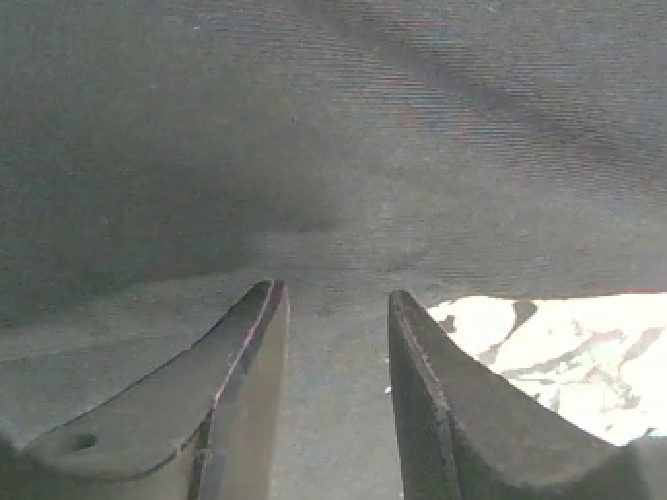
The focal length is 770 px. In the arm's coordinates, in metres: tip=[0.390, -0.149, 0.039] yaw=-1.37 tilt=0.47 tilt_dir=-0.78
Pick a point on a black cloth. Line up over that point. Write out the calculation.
Black cloth: at (127, 28)
Spot straight below the gripper: (298, 247)
Gap right in the image ≈ -0.028 m
Gap up in the image ≈ 0.057 m
Image right, in the arm's axes = (cos(yaw), sin(yaw)) = (cos(-1.37), sin(-1.37)) = (0.199, -0.980)
Image up, in the arm's axes = (-sin(yaw), cos(yaw)) = (0.980, 0.199)
Move = gap right × image right + gap up × image up = -0.028 × (0.199, -0.980) + 0.057 × (0.980, 0.199) = (0.050, 0.039) m
New position = tip + move = (0.390, -0.149) + (0.050, 0.039) = (0.440, -0.110) m
Length of the move = √(0.050² + 0.039²) = 0.063 m
Lined up to begin with (within 0.02 m)? 0.063 ≥ 0.02, so no
